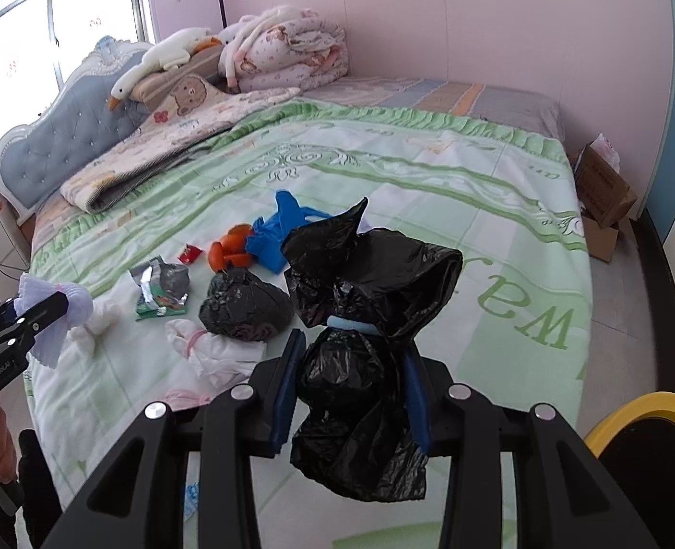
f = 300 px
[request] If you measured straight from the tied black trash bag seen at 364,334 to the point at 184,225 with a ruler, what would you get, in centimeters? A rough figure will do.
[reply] 41 centimeters
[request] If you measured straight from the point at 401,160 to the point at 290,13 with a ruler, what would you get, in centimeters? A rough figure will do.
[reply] 132 centimeters
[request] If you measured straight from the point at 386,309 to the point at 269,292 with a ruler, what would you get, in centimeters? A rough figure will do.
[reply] 14 centimeters
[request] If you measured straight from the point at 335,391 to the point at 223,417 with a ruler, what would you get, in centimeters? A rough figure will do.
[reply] 4 centimeters
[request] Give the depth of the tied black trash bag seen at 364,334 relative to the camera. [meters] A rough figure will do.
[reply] 0.11 meters
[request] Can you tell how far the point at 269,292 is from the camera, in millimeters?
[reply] 231 millimeters
